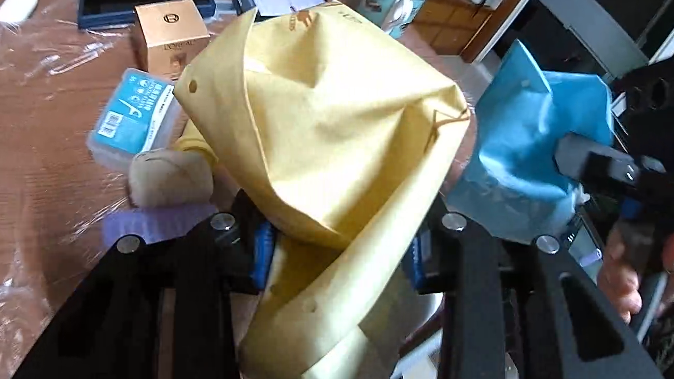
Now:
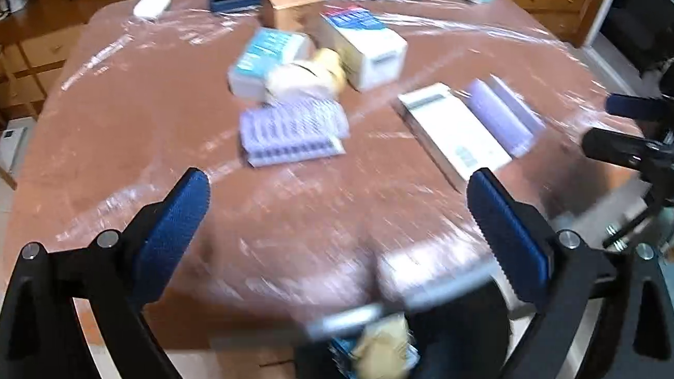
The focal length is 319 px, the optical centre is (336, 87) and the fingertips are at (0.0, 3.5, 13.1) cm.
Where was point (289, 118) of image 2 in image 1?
[146, 233]
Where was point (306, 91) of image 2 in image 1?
[170, 196]
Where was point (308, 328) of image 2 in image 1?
out of view
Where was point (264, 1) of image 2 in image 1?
[138, 24]
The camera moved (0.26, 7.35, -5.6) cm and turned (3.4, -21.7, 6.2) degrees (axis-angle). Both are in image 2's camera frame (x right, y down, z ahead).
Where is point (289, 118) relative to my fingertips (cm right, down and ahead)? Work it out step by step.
In image 1: (146, 233)
Lens distortion: too large to triangulate
Estimated depth: about 21.2 cm
Right of the camera = (x - centre x) * depth / focal length = (289 - 336) * 21.2 / 319 = -3.1 cm
Down from the camera = (y - centre y) * depth / focal length = (118 - 87) * 21.2 / 319 = 2.1 cm
Offset = (right, down, depth) - fingertips = (-3.1, 2.1, 21.2) - (0.0, 3.5, 13.1) = (-3.1, -1.4, 8.1) cm
Between the fingers? no
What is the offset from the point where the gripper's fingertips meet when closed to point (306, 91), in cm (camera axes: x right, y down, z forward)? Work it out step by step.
In image 1: (170, 196)
Lens distortion: too large to triangulate
Estimated depth: about 22.6 cm
Right of the camera = (x - centre x) * depth / focal length = (306 - 336) * 22.6 / 319 = -2.1 cm
Down from the camera = (y - centre y) * depth / focal length = (91 - 87) * 22.6 / 319 = 0.3 cm
Offset = (right, down, depth) - fingertips = (-2.1, 0.3, 22.6) - (0.0, 3.5, 13.1) = (-2.1, -3.2, 9.5) cm
Between the fingers? no
